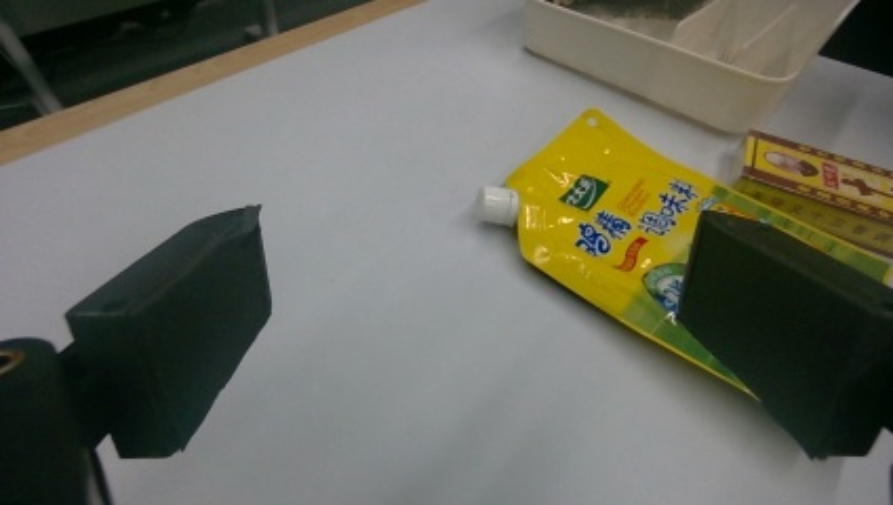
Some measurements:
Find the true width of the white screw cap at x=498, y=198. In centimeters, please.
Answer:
about 2.2 cm
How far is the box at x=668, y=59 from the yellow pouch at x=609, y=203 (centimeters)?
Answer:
about 14.3 cm
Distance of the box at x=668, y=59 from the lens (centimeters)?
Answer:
about 33.8 cm
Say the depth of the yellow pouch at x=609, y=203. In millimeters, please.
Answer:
about 280 mm
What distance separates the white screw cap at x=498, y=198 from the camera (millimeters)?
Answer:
about 254 mm
